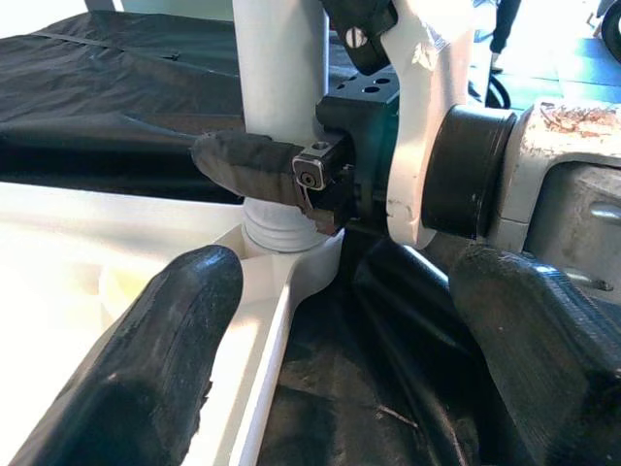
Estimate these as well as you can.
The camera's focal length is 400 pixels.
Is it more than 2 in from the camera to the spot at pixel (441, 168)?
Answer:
yep
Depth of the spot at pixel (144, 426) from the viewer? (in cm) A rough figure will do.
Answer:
~6 cm
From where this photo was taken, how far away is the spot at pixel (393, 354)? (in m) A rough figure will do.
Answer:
~0.18 m
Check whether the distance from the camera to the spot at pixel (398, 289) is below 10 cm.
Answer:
nope
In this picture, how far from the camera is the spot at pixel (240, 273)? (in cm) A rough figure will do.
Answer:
~10 cm
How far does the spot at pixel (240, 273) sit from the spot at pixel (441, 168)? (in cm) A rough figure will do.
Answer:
~7 cm
